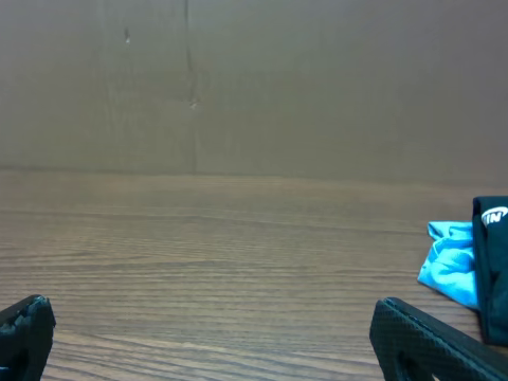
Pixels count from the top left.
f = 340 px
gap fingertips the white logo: 15.3 inches
